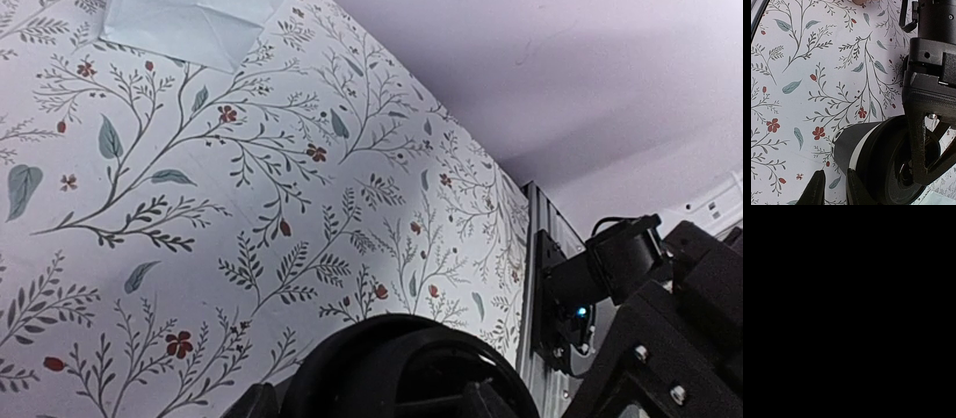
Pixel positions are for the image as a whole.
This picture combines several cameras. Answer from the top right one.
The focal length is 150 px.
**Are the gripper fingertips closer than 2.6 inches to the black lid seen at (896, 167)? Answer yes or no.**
Yes.

